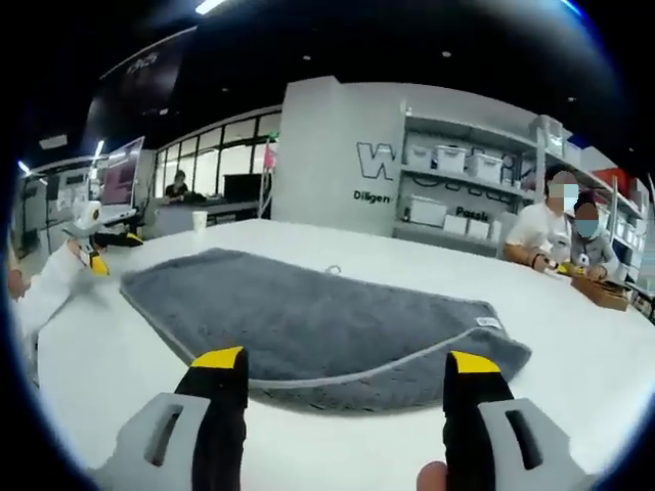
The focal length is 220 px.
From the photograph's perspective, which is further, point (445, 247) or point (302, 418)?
point (445, 247)

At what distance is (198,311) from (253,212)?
292.6cm

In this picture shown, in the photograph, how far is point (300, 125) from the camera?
2515 millimetres

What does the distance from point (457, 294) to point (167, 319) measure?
561mm

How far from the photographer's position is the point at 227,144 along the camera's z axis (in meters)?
3.71

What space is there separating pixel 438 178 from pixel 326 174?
140.1 cm

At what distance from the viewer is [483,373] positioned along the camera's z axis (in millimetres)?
69

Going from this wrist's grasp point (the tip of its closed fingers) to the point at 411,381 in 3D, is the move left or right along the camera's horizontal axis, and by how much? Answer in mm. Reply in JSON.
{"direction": "right", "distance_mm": 66}

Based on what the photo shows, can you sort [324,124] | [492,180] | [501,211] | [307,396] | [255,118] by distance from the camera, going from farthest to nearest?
1. [255,118]
2. [324,124]
3. [501,211]
4. [492,180]
5. [307,396]

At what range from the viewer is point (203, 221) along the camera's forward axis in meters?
0.78

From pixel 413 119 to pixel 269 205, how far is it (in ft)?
7.32

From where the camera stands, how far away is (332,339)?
259 mm

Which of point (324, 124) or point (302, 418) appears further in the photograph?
point (324, 124)

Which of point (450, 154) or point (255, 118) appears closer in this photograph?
point (450, 154)

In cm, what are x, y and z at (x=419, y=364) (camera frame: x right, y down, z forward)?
(9.2, 12.8, 21.9)

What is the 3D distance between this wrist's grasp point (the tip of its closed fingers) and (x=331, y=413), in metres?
0.10

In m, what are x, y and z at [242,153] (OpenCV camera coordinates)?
(-1.944, -2.016, 3.651)

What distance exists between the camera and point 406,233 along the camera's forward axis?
250.0 cm

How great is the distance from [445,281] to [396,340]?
12.35 inches

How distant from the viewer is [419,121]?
179.2cm

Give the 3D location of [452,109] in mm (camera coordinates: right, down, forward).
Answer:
(1423, -1838, 2005)

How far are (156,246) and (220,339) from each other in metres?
0.59

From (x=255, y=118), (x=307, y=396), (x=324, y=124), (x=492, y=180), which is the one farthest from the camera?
(x=255, y=118)

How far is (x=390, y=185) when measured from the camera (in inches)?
99.06

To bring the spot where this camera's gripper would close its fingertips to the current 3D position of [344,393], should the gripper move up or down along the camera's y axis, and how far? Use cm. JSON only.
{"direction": "down", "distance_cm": 7.9}

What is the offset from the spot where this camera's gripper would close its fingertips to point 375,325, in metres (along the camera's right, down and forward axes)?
(0.039, 0.046, 0.172)

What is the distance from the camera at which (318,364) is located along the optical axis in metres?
0.22
